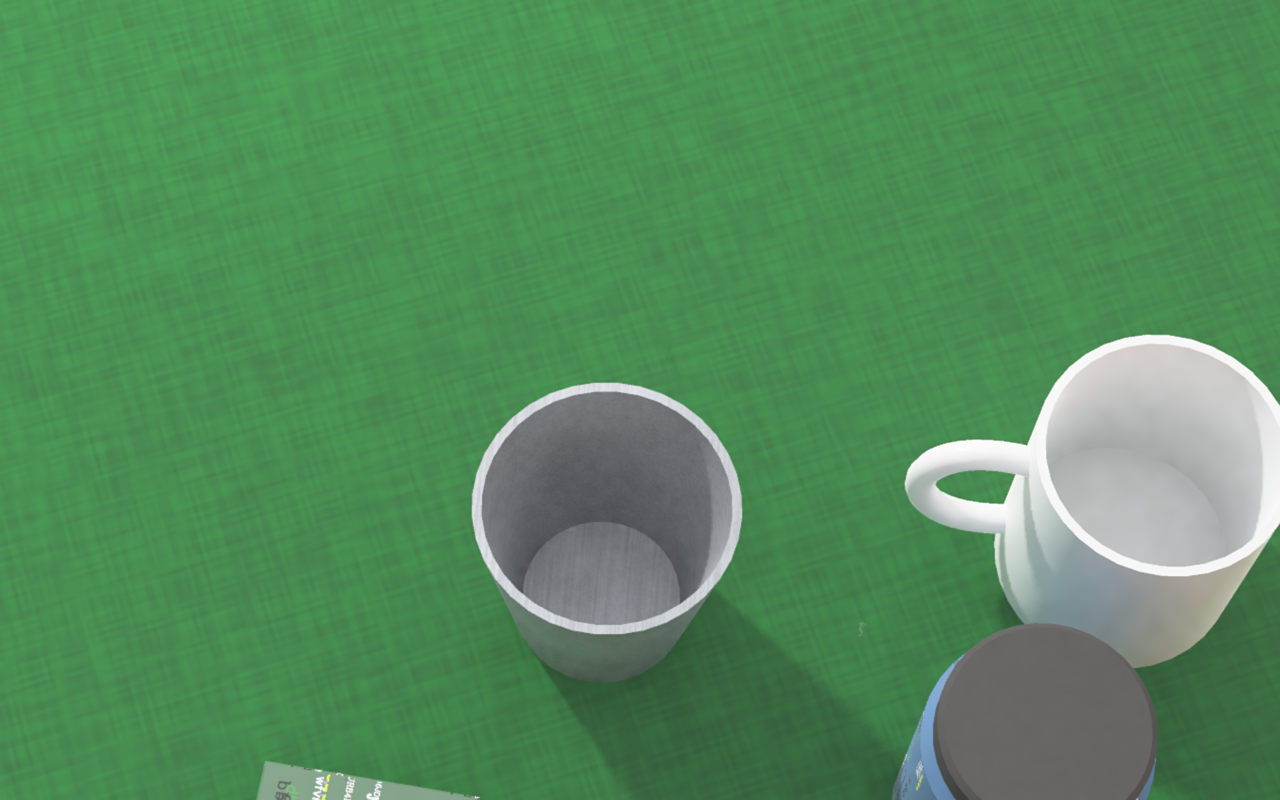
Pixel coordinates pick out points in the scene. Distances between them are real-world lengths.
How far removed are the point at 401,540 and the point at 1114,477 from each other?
249 mm

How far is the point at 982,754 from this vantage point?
2.917 ft

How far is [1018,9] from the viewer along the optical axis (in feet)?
3.668

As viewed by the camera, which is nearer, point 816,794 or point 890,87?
point 816,794

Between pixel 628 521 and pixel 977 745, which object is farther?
pixel 628 521

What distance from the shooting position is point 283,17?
110.6cm

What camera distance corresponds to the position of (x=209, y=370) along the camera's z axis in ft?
3.438

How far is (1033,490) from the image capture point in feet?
3.135

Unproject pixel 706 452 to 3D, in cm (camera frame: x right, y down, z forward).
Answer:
(2.1, 1.7, 95.5)

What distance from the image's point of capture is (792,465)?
3.416 feet

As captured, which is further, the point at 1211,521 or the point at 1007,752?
the point at 1211,521

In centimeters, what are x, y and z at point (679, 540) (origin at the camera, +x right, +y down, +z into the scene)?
(1.3, 4.7, 100.6)

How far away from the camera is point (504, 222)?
107.5cm

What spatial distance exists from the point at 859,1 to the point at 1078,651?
12.41 inches

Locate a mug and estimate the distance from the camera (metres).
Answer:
(1136, 485), 1.038 metres

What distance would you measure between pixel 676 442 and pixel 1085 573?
0.138 metres

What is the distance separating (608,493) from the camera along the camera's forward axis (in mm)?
1010

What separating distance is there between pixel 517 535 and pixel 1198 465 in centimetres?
23.7
